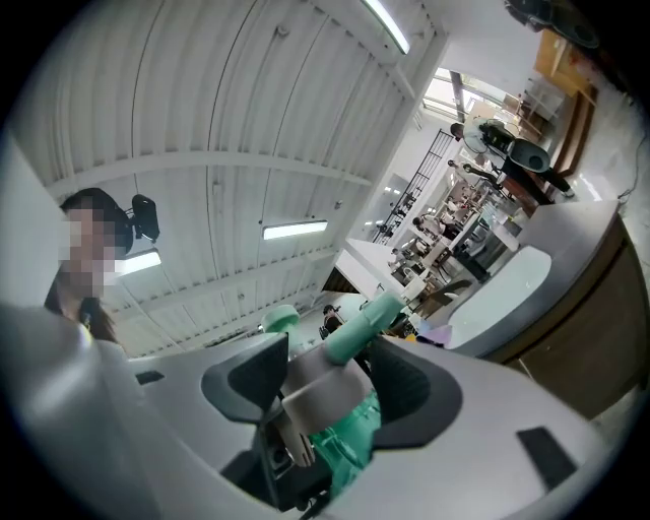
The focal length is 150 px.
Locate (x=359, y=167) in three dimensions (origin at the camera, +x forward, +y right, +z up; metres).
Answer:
(2.742, 0.634, 1.838)

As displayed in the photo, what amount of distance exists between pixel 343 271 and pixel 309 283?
4.119 ft

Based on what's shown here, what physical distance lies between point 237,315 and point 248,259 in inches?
75.72

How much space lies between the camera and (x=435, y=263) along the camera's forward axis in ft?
10.14

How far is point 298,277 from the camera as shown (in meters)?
4.28

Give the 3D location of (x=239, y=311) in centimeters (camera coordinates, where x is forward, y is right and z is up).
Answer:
(342.6, -220.3, -130.3)

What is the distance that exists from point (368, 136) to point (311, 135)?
4.090 ft

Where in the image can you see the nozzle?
[368, 322]

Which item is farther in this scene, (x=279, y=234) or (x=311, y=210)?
(x=311, y=210)

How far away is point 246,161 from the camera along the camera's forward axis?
135.4 cm

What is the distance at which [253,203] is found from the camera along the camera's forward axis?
1914 millimetres

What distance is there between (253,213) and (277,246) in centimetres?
95.1

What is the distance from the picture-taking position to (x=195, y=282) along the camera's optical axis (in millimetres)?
2047

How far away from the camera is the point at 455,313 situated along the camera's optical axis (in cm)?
57.6

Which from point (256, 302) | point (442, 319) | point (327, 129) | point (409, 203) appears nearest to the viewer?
point (442, 319)

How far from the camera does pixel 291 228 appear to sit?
230.0 cm

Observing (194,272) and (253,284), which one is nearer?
(194,272)

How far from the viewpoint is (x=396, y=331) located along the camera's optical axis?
3423mm
